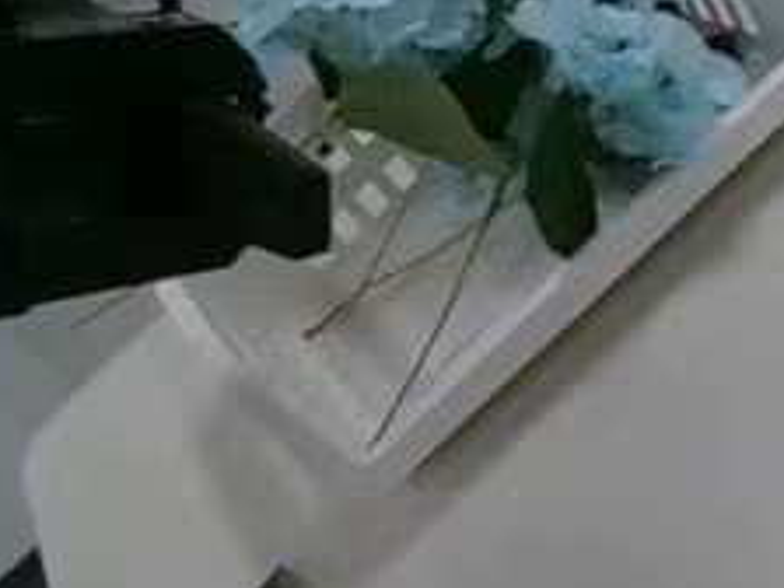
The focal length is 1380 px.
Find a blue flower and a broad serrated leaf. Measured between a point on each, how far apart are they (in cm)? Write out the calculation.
Blue flower: at (334, 1), depth ≈ 73.4 cm
Broad serrated leaf: at (411, 113), depth ≈ 75.7 cm
Offset across the image ≈ 6.7 cm
Depth offset = 75.7 - 73.4 = 2.3 cm
Straight-line distance = √(offset across the image² + depth offset²) = √(6.7² + 2.3²) = 7.1 cm
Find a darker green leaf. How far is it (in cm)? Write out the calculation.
Location: (561, 190)
Opposite edges: (552, 108), (566, 254)
Span in pixels = √((566 - 552)² + (254 - 108)²) = 147 px
Actual span ≈ 7.5 cm
Distance from the camera = focal length · actual span / span in pixels = 1380 · 7.5 / 147 = 70.4 cm
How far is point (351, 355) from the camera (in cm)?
83.3
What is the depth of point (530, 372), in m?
0.727
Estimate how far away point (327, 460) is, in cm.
70.0
